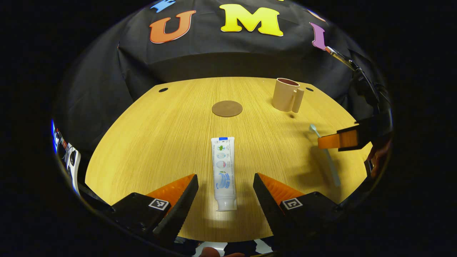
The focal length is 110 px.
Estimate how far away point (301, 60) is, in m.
0.43
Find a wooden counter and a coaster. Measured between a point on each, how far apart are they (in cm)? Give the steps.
Wooden counter: pixel (149, 142), depth ≈ 21.3 cm
Coaster: pixel (227, 108), depth ≈ 30.1 cm
Gap in the image plane ≈ 20.3 cm
Depth gap = 30.1 - 21.3 = 8.8 cm
Straight-line distance = √(gap in the image plane² + depth gap²) = √(20.3² + 8.8²) = 22.1 cm
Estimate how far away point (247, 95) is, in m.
0.37
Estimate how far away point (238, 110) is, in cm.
29.6
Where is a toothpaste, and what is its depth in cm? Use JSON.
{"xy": [224, 171], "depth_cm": 15.7}
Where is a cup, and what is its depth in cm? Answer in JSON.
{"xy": [285, 95], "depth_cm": 26.1}
